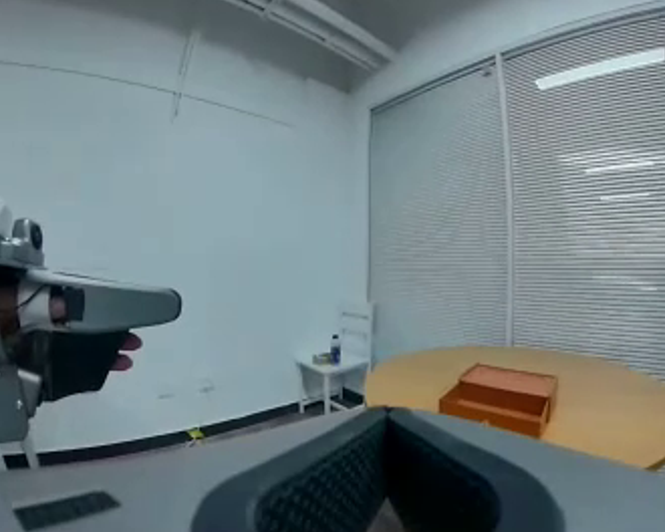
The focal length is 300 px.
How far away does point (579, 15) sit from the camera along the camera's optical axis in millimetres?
1001

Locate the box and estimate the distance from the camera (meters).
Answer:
(496,397), 0.668 meters

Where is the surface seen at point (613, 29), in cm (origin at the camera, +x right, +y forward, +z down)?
(134.2, 87.2, -122.7)

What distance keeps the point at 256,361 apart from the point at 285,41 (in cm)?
244.8

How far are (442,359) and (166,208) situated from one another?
173.4 cm

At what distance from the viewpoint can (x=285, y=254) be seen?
222.4cm

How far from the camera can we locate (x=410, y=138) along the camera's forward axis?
2.01 m

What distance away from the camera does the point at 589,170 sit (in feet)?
3.52

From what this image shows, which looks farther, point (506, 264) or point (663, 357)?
point (506, 264)

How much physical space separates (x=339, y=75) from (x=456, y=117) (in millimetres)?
1297

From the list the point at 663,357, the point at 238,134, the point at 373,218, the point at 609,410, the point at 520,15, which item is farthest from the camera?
the point at 373,218

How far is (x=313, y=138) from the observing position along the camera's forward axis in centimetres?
232.9

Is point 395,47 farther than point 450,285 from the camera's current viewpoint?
Yes

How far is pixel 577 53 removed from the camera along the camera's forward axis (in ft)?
3.45

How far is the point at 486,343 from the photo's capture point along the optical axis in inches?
60.27

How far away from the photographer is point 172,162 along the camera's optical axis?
1.78 metres

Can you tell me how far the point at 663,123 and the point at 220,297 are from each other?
102.08 inches

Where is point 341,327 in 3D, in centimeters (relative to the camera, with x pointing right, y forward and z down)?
(6.6, 247.9, 50.3)
